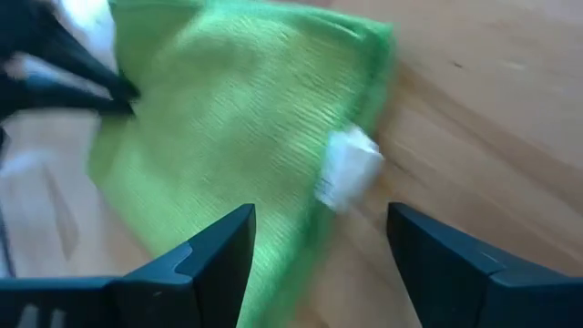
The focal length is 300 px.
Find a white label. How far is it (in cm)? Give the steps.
Location: (351, 170)
Edge pixels: (320, 199), (367, 136)
Size in pixels = √((367 − 320)² + (199 − 136)²) = 79 px
True size ≈ 3.2 cm
Depth = focal length × true size / size in pixels = 300 × 3.2 / 79 = 12.2 cm
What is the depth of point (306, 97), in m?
0.128
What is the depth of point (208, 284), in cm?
6.3
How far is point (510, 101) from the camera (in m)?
0.091
